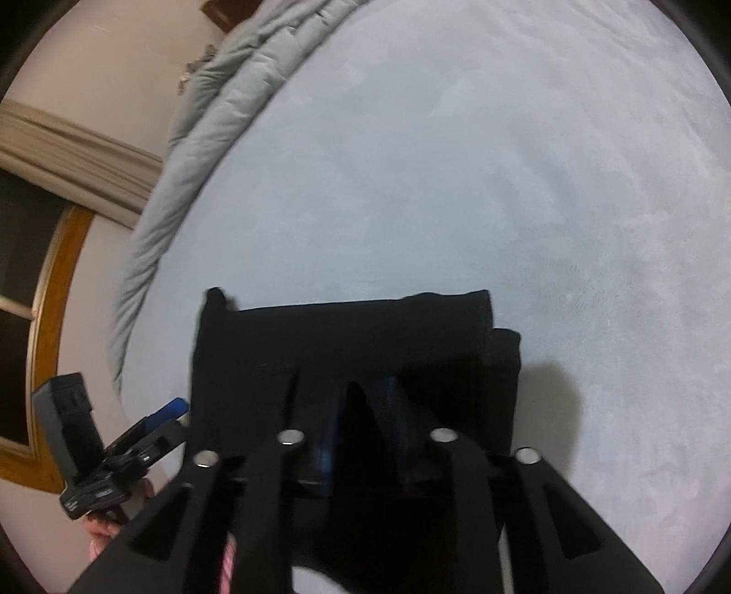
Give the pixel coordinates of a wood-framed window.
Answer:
(27, 319)

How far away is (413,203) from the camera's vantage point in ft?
0.70

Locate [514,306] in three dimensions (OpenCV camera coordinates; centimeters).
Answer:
(8.7, 0.5, 14.8)

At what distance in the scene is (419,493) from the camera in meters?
0.06

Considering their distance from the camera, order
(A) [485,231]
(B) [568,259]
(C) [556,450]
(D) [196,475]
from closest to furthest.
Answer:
(D) [196,475]
(C) [556,450]
(B) [568,259]
(A) [485,231]

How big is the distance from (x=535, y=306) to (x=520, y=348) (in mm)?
26

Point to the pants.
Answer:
(347, 343)

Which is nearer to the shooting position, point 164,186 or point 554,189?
point 554,189

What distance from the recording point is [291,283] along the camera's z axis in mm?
268

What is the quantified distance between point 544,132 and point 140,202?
5.261 feet

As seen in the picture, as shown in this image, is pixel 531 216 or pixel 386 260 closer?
pixel 531 216

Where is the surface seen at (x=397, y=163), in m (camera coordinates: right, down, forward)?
(0.029, -0.123, 0.237)

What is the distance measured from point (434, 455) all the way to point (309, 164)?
13.59 inches

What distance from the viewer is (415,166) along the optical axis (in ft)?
0.73

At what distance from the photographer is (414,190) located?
0.710 ft

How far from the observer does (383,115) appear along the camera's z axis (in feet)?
0.91

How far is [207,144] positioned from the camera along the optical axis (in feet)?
1.73

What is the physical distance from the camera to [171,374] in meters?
0.38

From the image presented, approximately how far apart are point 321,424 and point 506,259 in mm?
142
